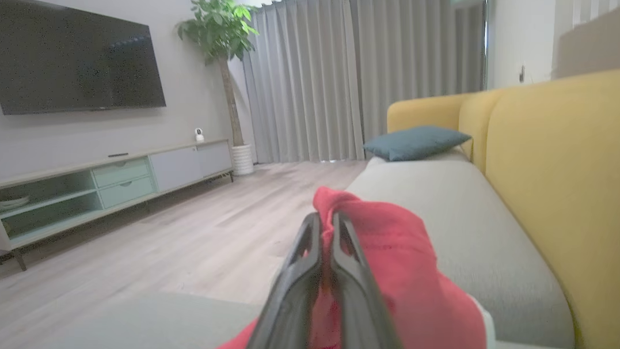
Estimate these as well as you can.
Looking at this photo, what's the depth of point x=42, y=330?
3 feet
From where this photo was taken, how far away is point x=34, y=269?
5 feet
What's the depth to point x=511, y=41?
7 feet
What distance separates point x=592, y=26 from the camera?
3 feet
what's the real distance point x=42, y=330 to point x=323, y=31
12 feet
ok so point x=147, y=26 and point x=27, y=77, which one is further away from the camera in this shot
point x=147, y=26
At what distance from the camera does point x=323, y=31 appear?
12 feet
